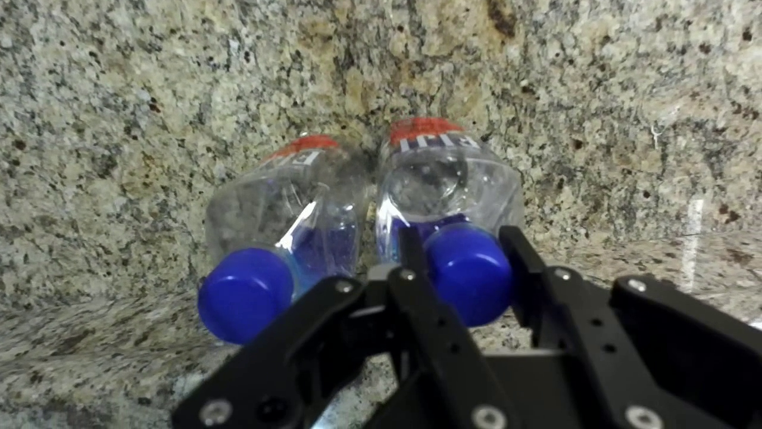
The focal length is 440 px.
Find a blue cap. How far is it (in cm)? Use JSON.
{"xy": [247, 289], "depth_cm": 14.4}
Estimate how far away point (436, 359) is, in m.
0.086
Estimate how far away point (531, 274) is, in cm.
13.7
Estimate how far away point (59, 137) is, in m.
0.313
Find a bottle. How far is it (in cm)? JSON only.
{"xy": [287, 213], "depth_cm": 18.5}
